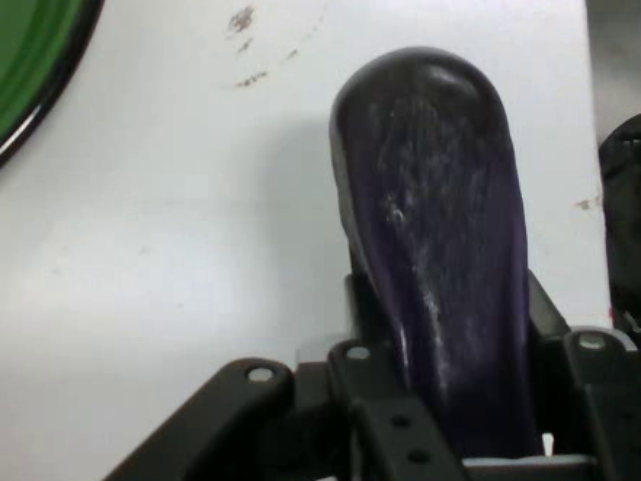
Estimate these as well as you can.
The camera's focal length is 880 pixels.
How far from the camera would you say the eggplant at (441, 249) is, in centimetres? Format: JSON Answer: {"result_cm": 16.9}
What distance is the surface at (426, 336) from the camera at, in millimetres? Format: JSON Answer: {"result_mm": 165}
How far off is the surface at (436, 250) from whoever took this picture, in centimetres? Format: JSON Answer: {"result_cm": 16.9}
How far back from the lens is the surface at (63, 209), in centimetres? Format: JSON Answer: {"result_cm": 24.2}
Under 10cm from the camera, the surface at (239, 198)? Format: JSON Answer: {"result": false}
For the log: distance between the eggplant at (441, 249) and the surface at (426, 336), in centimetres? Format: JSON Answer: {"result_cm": 1.7}
